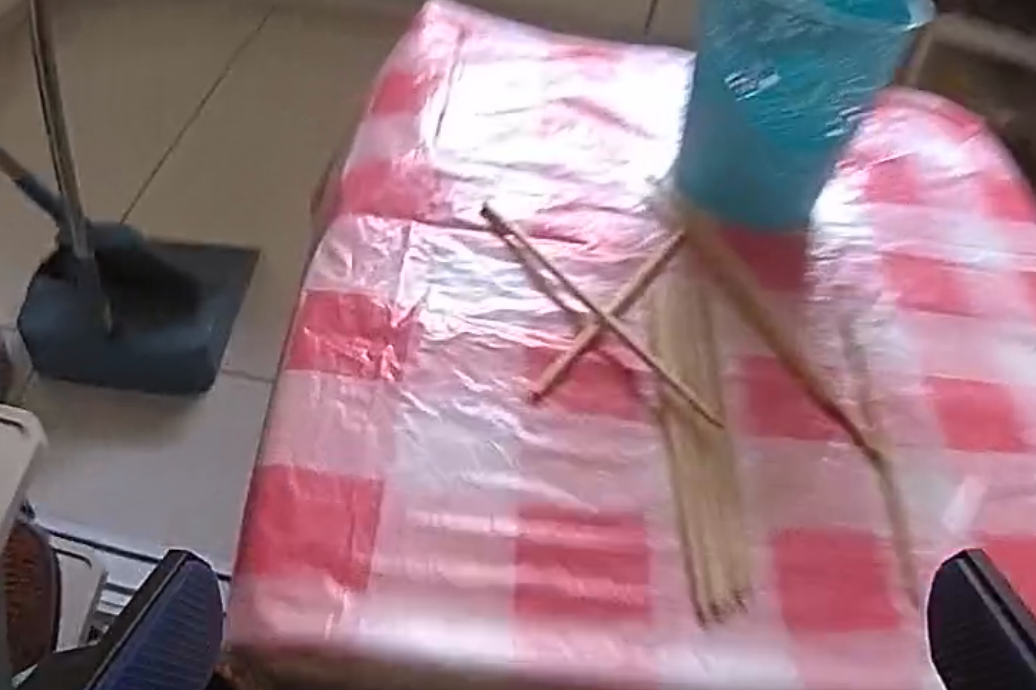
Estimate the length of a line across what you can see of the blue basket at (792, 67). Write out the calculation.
Real size ~ 10.8 cm
Edge pixels: (696, 35), (859, 127)
Size in the image = sqrt((859 - 696)**2 + (127 - 35)**2) = 187 px
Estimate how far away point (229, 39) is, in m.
1.377
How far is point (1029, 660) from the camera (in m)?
0.084
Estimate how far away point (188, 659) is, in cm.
10.1
